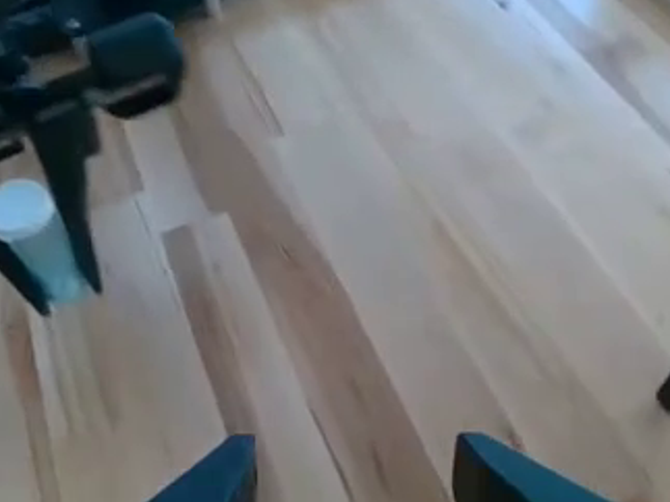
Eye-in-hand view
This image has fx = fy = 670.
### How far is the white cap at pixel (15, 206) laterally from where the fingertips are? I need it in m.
Left by 0.13 m

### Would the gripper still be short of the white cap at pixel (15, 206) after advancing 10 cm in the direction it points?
Yes

